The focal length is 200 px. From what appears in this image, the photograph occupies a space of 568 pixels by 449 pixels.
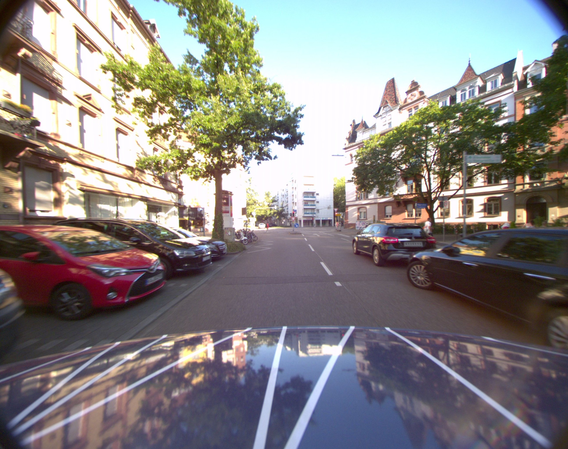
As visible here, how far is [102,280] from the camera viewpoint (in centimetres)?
333

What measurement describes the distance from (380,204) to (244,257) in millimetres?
32841

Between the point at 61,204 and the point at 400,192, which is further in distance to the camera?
the point at 400,192

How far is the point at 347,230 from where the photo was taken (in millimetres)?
35962

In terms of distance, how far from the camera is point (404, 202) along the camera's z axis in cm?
3239

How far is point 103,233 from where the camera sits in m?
5.54

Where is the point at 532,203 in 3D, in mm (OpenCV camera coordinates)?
(27770, -2621, 22412)

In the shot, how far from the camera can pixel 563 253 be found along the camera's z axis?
7.19 ft

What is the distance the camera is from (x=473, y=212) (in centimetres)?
2633

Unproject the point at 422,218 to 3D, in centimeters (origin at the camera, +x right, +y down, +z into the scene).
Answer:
(2117, -134, 3081)

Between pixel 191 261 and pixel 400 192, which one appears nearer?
pixel 191 261

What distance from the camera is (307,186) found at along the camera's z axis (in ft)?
229

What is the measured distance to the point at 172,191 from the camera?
62.1 ft

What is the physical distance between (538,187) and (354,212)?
23290 mm

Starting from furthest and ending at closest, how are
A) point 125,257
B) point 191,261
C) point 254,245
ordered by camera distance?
point 254,245
point 191,261
point 125,257

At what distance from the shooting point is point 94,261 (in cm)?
371

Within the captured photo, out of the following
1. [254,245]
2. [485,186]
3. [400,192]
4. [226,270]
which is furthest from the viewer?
[400,192]

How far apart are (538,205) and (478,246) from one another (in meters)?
31.2

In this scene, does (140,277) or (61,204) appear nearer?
(140,277)

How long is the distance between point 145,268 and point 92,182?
10.9 m

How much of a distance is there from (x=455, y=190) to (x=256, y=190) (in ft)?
205

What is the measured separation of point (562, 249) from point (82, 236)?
786 centimetres

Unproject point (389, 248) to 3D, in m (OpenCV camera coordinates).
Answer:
(3.31, 0.69, 6.34)
